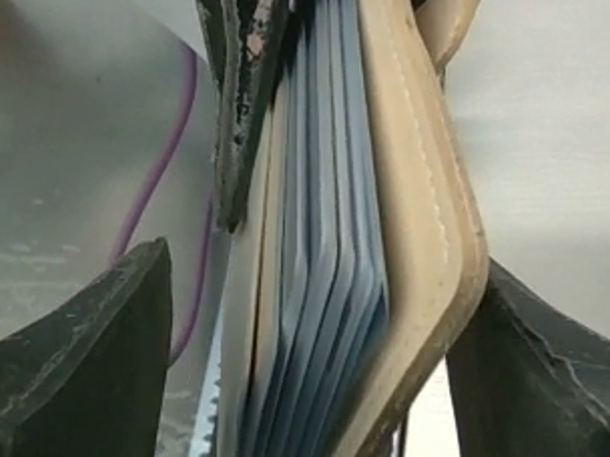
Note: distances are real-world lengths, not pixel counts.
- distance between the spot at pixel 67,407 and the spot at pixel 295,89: 6.7 cm
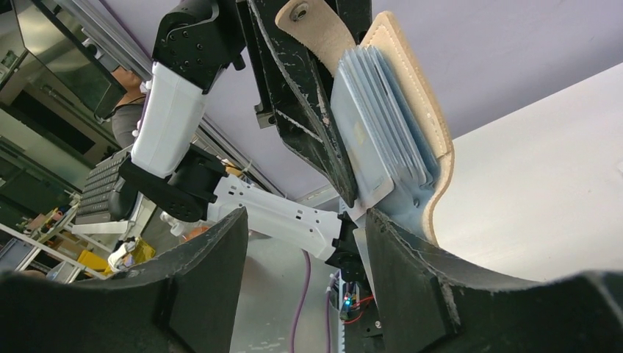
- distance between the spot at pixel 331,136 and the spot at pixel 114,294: 12.5 cm
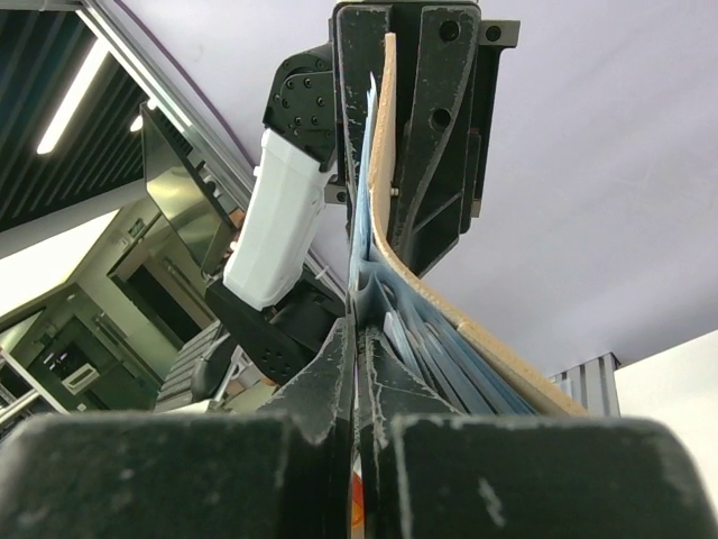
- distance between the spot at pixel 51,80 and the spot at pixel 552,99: 322.4 cm
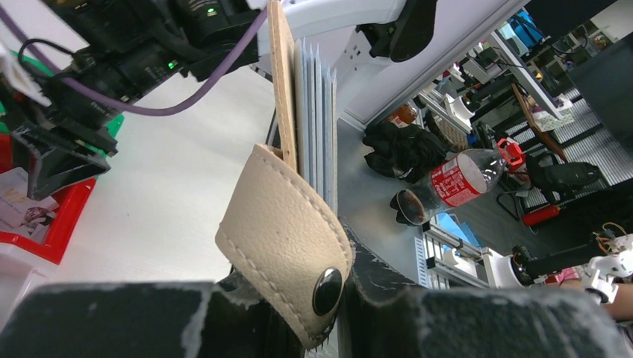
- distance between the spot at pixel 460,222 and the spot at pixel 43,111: 308.6 cm
